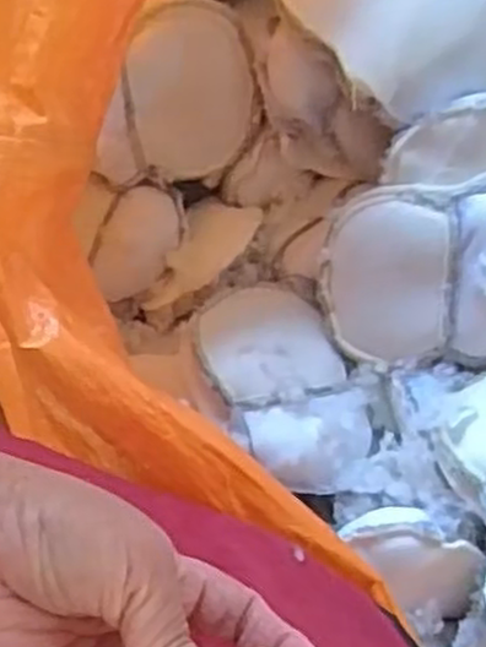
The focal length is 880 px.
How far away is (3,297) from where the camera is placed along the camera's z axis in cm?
55.4

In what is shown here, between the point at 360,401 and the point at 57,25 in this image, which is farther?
the point at 360,401

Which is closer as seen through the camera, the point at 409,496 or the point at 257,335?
the point at 409,496

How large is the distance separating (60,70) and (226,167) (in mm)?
257

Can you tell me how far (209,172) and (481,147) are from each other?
23.9 cm

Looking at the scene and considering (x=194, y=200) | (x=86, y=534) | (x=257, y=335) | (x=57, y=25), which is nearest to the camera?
(x=86, y=534)

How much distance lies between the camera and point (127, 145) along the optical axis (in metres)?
0.80

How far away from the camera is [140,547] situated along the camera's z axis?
0.840 ft

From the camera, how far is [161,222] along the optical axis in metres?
0.82

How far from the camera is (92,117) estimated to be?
2.089 feet

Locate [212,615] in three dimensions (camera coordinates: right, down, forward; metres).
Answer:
(-0.010, 0.103, 0.299)

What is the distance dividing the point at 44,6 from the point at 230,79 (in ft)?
0.75

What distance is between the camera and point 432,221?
0.69 m

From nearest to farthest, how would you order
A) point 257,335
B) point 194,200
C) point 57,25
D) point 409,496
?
point 57,25 < point 409,496 < point 257,335 < point 194,200

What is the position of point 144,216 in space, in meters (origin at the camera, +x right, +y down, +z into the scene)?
(-0.092, -0.095, 0.823)

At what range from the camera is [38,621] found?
25.4 centimetres

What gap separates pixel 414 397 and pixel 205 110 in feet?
0.98

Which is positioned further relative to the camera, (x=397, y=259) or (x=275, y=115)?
(x=275, y=115)

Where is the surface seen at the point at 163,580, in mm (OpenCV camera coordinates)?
(-23, 77, 255)

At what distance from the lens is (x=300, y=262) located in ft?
2.56

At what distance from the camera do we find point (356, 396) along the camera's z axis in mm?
718

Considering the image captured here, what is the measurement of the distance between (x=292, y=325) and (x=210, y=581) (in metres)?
0.46

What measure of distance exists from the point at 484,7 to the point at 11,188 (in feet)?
1.22
